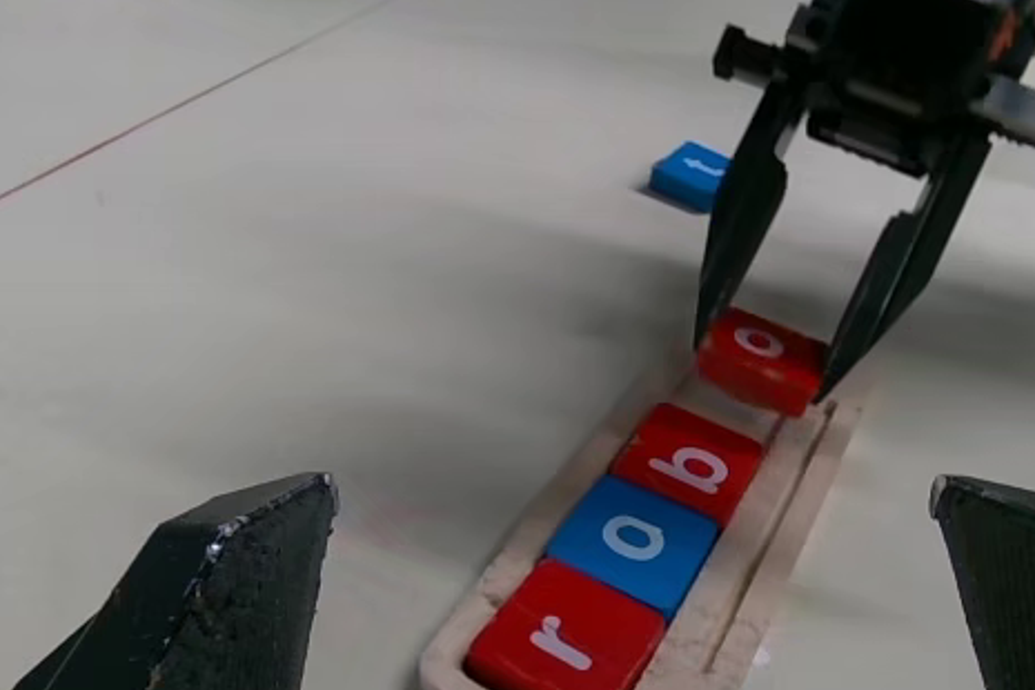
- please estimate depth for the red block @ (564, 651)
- Roughly 18 cm.
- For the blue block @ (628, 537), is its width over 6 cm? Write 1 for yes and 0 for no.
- 0
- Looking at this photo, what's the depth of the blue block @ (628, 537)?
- Looks like 20 cm.
